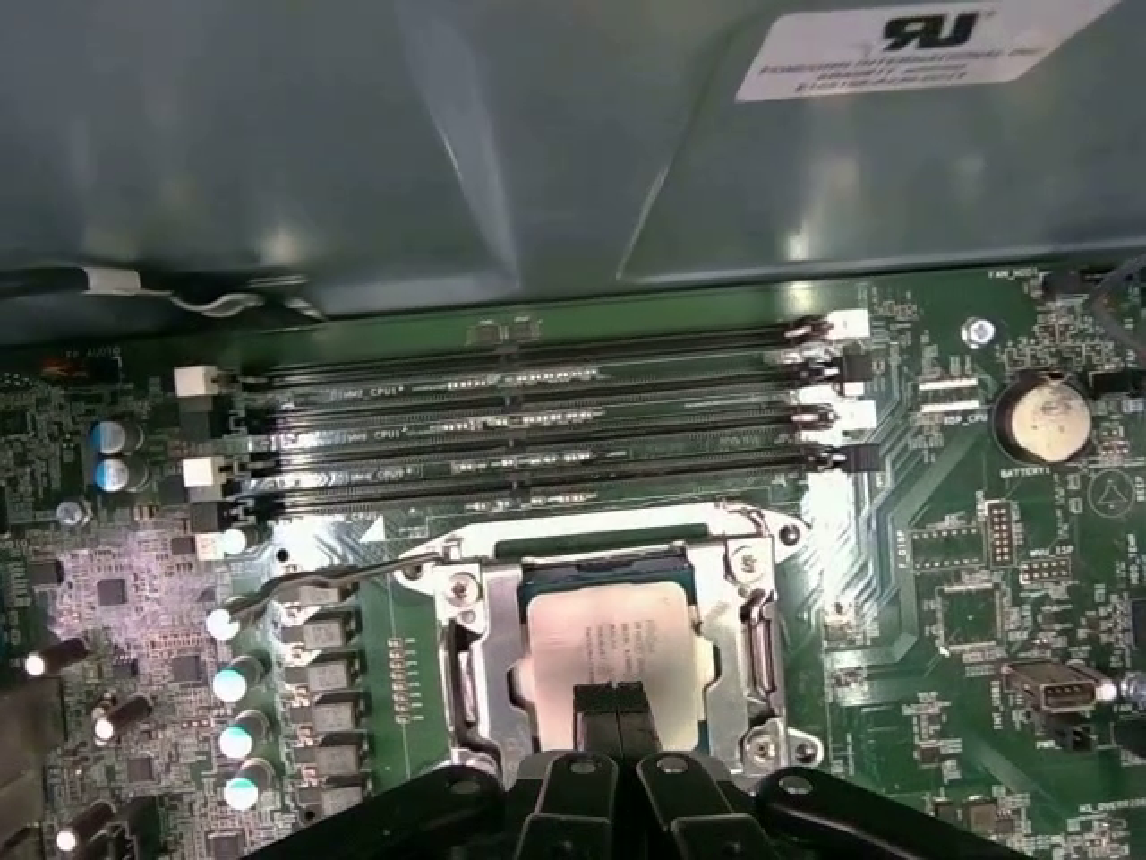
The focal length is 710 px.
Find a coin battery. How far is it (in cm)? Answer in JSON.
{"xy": [1043, 418], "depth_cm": 17.3}
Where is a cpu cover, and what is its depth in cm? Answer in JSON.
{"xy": [487, 654], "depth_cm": 16.8}
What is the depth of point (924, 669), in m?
0.180
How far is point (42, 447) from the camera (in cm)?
17.3
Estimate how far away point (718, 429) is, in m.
0.175
